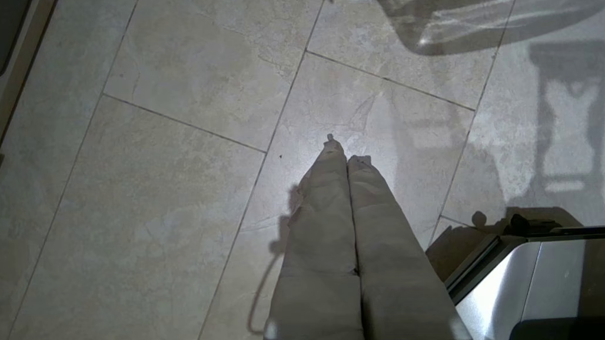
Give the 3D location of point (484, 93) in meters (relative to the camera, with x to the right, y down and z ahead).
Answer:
(0.338, -0.143, 0.710)

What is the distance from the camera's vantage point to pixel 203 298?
70.9 cm

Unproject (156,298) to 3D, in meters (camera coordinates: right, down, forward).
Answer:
(-0.273, 0.241, 0.713)

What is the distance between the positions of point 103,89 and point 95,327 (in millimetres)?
453

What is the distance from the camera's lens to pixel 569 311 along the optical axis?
1.422ft

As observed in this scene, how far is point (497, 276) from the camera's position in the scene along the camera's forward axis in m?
0.439

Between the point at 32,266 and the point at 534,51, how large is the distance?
40.71 inches

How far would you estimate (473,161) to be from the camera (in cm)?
70.2

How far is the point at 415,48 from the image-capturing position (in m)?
0.721

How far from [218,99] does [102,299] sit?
436 millimetres

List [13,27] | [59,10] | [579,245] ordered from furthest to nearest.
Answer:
[59,10] → [13,27] → [579,245]

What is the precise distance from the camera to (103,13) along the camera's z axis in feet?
2.471

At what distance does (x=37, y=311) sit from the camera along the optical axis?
724 mm

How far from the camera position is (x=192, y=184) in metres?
0.723

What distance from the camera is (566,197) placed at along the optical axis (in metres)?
0.690

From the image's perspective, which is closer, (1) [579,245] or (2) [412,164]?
(1) [579,245]

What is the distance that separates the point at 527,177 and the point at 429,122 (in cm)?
20.8

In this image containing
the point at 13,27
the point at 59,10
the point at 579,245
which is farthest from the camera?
the point at 59,10

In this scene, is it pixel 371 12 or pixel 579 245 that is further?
pixel 371 12

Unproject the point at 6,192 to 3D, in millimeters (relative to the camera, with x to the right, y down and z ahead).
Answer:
(-569, 44, 741)

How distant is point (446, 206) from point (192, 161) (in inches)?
18.92

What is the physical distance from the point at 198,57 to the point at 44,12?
295 mm
